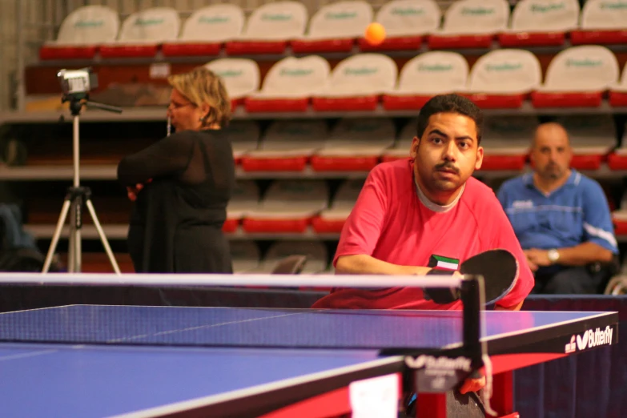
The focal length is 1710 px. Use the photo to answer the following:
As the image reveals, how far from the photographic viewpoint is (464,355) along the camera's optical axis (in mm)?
3145

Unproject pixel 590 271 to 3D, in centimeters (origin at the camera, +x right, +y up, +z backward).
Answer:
(154, -35, -953)

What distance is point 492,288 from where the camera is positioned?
405 centimetres

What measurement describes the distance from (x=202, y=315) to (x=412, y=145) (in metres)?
0.93

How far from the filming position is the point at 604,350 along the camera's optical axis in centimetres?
646

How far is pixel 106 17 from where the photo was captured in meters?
16.2

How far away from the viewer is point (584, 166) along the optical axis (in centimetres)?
1232

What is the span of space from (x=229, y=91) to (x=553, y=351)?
35.0 feet

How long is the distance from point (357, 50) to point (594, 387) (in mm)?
8242

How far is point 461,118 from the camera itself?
5.06 meters

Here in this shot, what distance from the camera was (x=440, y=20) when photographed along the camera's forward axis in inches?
587

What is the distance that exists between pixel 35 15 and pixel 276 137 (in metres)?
3.95

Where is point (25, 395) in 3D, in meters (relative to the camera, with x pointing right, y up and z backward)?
(-0.45, -0.29, -2.66)

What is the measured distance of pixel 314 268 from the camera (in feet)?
43.6

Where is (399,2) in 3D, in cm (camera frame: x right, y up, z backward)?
(74, 177, -1460)

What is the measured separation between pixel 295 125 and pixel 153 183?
263 inches

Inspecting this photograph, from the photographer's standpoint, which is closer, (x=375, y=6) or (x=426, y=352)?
(x=426, y=352)

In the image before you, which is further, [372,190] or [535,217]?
[535,217]

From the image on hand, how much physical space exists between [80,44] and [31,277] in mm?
12275

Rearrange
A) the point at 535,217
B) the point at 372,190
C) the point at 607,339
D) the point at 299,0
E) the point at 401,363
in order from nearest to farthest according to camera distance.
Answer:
the point at 401,363, the point at 607,339, the point at 372,190, the point at 535,217, the point at 299,0

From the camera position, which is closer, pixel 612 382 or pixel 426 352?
pixel 426 352

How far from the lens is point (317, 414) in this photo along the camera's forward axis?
2.74 meters

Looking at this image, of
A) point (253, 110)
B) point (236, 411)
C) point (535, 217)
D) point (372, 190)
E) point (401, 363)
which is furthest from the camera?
point (253, 110)
